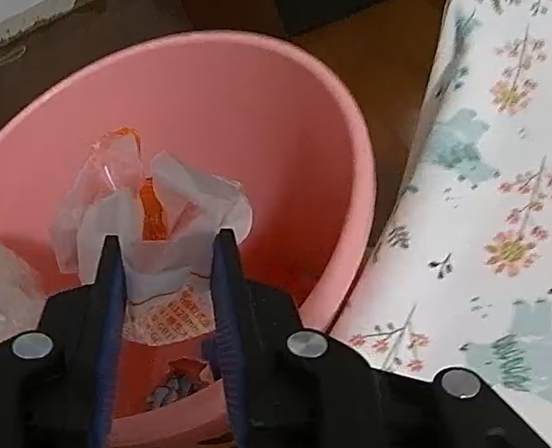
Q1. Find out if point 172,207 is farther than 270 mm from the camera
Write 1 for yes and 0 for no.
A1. 0

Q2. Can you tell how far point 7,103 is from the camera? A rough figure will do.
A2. roughly 133 cm

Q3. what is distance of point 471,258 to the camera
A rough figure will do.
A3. roughly 20 cm

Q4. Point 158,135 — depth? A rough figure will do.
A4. roughly 32 cm

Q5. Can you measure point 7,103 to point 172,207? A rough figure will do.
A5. roughly 145 cm

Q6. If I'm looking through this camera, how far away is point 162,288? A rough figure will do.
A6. roughly 13 cm

